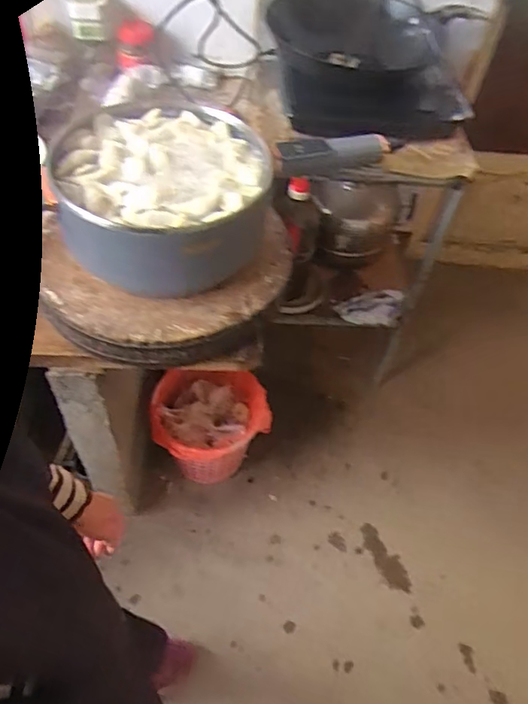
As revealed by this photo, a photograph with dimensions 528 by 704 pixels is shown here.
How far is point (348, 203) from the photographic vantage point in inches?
47.20

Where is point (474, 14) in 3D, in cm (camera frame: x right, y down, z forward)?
(36.3, -58.2, 94.8)

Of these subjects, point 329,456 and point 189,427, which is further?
point 329,456

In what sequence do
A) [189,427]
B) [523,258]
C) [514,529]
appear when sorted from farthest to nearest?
[523,258] > [514,529] > [189,427]

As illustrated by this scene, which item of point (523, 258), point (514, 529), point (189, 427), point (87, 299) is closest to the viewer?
point (87, 299)

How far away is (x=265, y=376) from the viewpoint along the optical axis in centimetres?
140.1

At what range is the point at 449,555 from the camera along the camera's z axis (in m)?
1.26

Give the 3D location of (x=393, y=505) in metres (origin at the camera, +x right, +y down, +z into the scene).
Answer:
(0.313, 0.369, 1.323)

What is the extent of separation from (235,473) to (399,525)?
40.6 centimetres

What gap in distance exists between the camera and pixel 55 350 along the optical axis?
0.72 m

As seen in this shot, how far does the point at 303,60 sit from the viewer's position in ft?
2.72

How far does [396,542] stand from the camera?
1.27m

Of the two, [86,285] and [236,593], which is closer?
[86,285]

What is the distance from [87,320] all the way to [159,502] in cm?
67.3

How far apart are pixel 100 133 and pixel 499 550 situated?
3.950 feet

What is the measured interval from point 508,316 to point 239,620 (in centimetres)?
117.6

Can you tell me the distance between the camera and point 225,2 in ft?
2.94

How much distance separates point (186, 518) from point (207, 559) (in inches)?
3.90

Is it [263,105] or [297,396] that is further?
[297,396]

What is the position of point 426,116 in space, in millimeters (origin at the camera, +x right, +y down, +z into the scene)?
(265, -385, 899)

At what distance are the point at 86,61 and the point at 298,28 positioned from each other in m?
0.39

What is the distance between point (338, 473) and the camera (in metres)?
1.35

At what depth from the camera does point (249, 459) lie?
1314mm
